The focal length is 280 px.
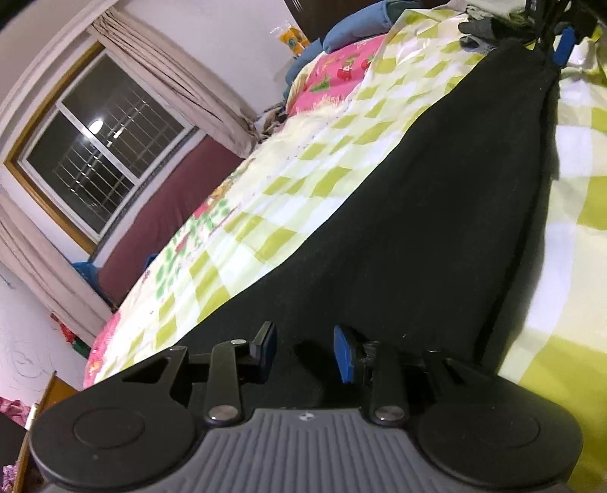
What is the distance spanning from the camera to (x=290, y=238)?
0.957ft

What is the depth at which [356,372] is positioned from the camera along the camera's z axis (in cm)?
9.7

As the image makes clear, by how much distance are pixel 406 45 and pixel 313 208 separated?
22.69 inches

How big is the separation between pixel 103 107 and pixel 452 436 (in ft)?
9.064

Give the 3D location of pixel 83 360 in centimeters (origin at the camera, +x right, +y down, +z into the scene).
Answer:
(-182.4, 75.0, 169.8)

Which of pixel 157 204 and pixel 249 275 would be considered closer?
pixel 249 275

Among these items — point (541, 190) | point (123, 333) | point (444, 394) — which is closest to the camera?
point (444, 394)

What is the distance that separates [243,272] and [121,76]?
2578 millimetres

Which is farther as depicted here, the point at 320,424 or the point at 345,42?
the point at 345,42

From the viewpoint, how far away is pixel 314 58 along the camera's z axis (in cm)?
94.7

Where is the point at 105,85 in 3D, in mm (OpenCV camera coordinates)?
(-1734, -1564, 1596)

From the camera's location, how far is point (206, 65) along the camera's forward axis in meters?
1.694

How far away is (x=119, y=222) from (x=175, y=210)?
0.521 m

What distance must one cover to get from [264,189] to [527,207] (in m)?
0.467

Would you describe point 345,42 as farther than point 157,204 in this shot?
No

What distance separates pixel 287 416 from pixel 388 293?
10.0 cm

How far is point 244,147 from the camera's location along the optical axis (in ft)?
6.084

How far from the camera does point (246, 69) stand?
1.782m

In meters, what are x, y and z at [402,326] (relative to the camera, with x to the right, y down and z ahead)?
(0.047, 0.029, 0.134)

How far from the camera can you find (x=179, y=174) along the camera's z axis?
6.020ft

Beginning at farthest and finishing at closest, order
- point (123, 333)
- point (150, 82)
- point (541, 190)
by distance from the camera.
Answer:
point (150, 82), point (123, 333), point (541, 190)

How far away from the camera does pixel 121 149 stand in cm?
184.3

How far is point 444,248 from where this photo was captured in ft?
0.463
